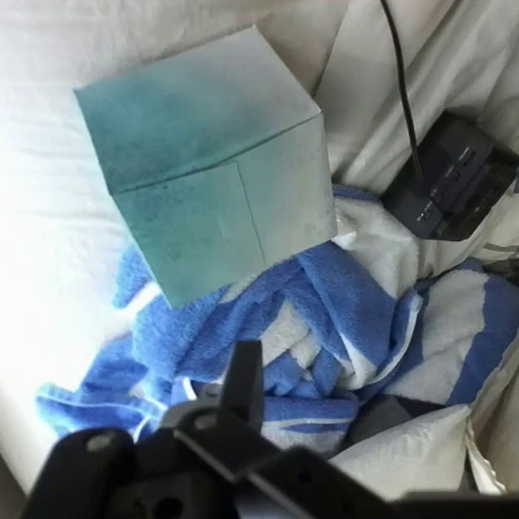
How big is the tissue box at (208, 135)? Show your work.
Physical size ≈ 14.9 cm
Edge pixels: (180, 53), (257, 273)
Apparent size = √((257 - 180)² + (273 - 53)²) = 233 px
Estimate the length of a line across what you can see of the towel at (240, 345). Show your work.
Physical size ≈ 50.7 cm
Edge pixels: (37, 403), (494, 275)
Apparent size = √((494 - 37)² + (403 - 275)²) = 475 px
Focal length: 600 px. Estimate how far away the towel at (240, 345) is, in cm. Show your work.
Depth = focal length × physical size / apparent size = 600 × 50.7 / 475 = 64.0 cm
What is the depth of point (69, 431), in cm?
63.0
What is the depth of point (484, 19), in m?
0.428
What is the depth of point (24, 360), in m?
0.600
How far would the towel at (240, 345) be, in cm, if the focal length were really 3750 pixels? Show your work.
Depth = focal length × physical size / apparent size = 3750 × 50.7 / 475 = 400.3 cm
